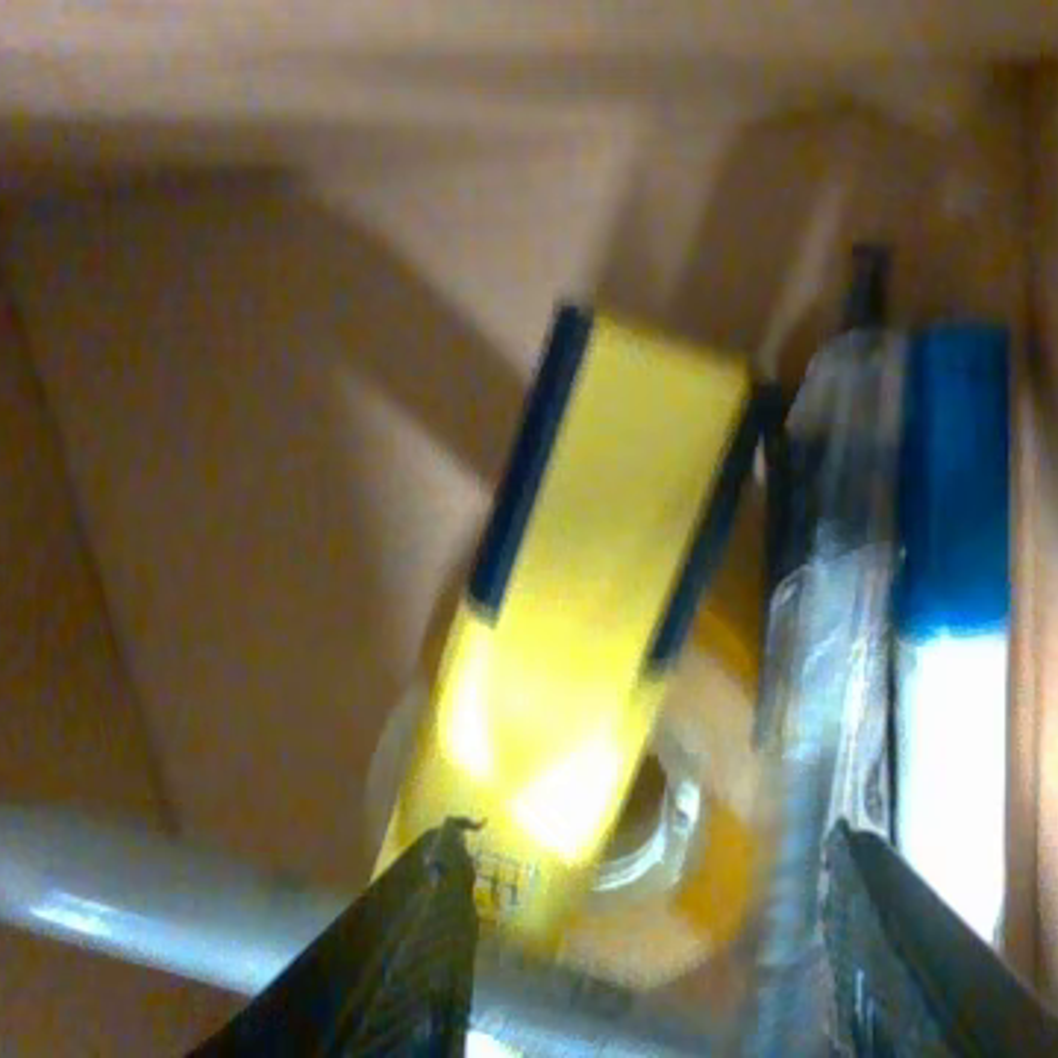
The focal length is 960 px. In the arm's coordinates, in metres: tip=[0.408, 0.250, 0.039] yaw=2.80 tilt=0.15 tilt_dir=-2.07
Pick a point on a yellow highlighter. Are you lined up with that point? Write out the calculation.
Yellow highlighter: pixel (636, 445)
Where the gripper would land: (650, 740)
Error right in the image ≈ -0.002 m
Error up in the image ≈ 0.042 m
Image right, in the arm's axes = (cos(yaw), sin(yaw)) = (cos(2.80), sin(2.80)) = (-0.942, 0.335)
Image up, in the arm's axes = (-sin(yaw), cos(yaw)) = (-0.335, -0.942)
Move = error right · image right + error up · image up = -0.002 · (-0.942, 0.335) + 0.042 · (-0.335, -0.942) = (-0.012, -0.040) m
Target = tip + move = (0.408, 0.250) + (-0.012, -0.040) = (0.396, 0.210) m
Distance to move = √((-0.012)² + (-0.040)²) = 0.042 m
Lined up (within 0.02 m)? 0.042 ≥ 0.02, so no
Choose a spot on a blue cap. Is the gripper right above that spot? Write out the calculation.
Blue cap: pixel (953, 442)
Where the gripper would land: (650, 740)
Error right in the image ≈ 0.035 m
Error up in the image ≈ 0.038 m
Image right, in the arm's axes = (cos(yaw), sin(yaw)) = (cos(2.80), sin(2.80)) = (-0.942, 0.335)
Image up, in the arm's axes = (-sin(yaw), cos(yaw)) = (-0.335, -0.942)
Move = error right · image right + error up · image up = 0.035 · (-0.942, 0.335) + 0.038 · (-0.335, -0.942) = (-0.046, -0.024) m
Target = tip + move = (0.408, 0.250) + (-0.046, -0.024) = (0.362, 0.226) m
Distance to move = √((-0.046)² + (-0.024)²) = 0.052 m
Lined up (within 0.02 m)? 0.052 ≥ 0.02, so no
